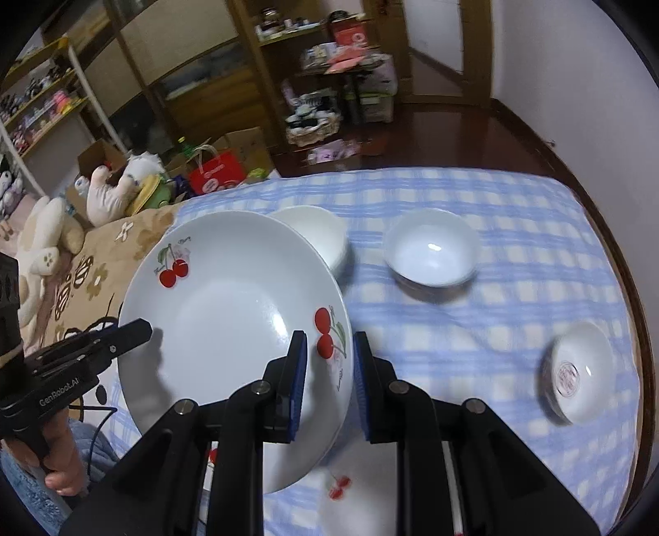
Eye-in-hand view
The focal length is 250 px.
| wide white bowl position in the image | (x=317, y=231) |
| depth at pixel (x=461, y=333) | 23.9 cm |
| closest to lens, the red bag seen at (x=216, y=171) or pixel (x=478, y=234) | pixel (x=478, y=234) |
